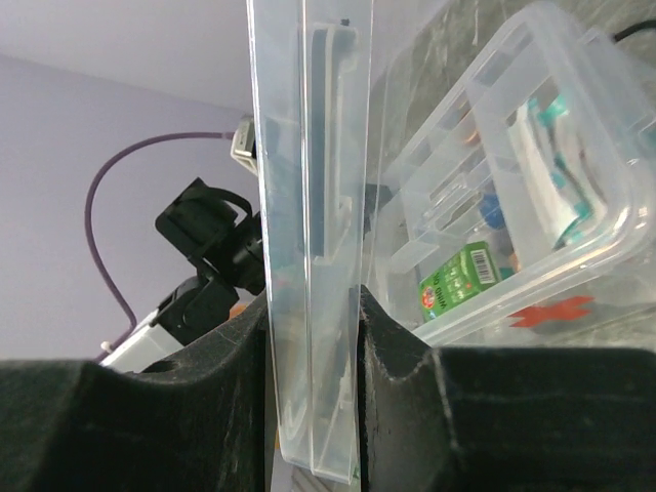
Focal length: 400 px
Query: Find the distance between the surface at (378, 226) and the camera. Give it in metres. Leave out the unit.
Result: 0.356
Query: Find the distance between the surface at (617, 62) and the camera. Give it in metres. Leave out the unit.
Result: 0.210
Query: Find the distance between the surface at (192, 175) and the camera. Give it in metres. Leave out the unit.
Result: 0.847
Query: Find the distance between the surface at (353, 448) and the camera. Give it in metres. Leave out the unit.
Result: 0.127
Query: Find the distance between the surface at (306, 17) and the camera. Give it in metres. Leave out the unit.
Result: 0.081
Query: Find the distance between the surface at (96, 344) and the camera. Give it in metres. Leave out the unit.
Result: 0.734
